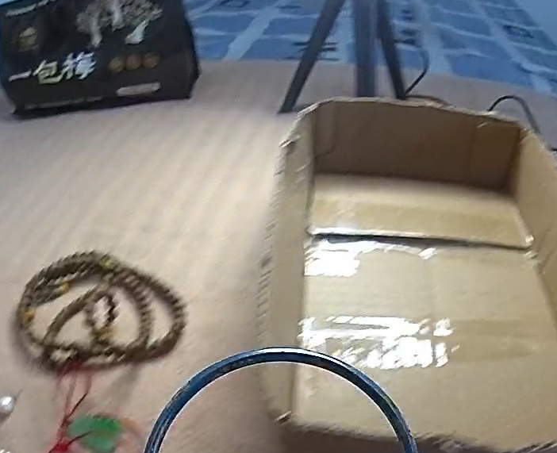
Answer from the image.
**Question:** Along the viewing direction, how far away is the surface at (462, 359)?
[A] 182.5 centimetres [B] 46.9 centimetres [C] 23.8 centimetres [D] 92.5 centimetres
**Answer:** [C] 23.8 centimetres

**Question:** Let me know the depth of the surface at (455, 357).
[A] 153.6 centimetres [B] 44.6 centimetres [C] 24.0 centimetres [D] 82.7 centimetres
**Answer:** [C] 24.0 centimetres

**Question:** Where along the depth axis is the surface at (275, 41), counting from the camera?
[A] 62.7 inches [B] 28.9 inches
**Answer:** [B] 28.9 inches

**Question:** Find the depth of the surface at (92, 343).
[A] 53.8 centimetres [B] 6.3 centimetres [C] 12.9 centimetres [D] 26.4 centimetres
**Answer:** [D] 26.4 centimetres

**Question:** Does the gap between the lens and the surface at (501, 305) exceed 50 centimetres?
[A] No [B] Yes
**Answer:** [A] No

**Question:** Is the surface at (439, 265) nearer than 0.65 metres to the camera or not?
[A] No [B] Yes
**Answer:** [B] Yes

